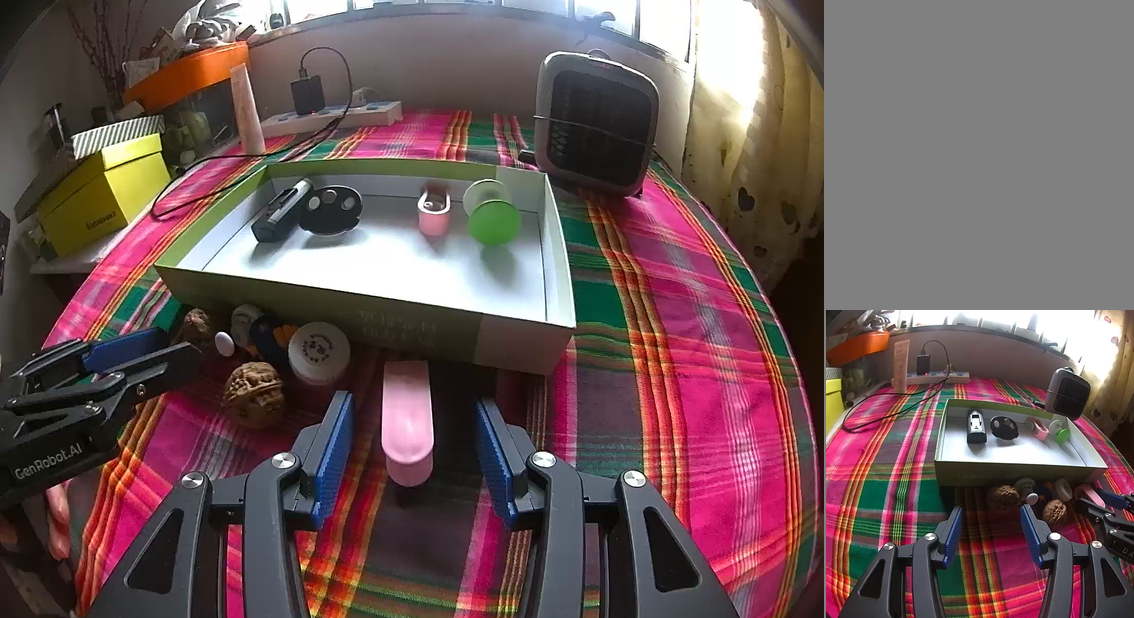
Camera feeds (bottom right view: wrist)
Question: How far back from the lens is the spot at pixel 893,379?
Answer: 34.9 cm

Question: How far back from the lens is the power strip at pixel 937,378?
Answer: 37.4 cm

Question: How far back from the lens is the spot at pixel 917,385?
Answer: 36.7 cm

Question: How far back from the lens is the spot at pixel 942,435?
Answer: 18.2 cm

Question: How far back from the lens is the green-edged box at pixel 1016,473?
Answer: 13.9 cm

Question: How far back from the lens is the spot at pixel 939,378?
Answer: 37.6 cm

